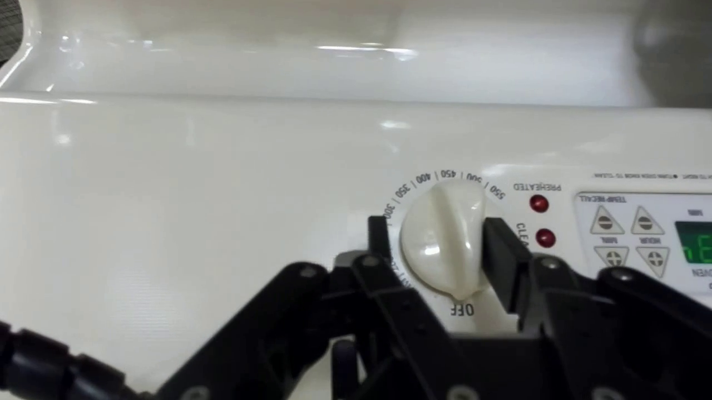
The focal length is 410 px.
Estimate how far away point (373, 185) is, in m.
0.21
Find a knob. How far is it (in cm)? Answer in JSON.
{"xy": [441, 228], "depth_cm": 19.0}
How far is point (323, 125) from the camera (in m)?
0.22
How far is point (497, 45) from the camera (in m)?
0.35
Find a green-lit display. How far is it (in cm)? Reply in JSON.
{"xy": [693, 231], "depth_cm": 20.4}
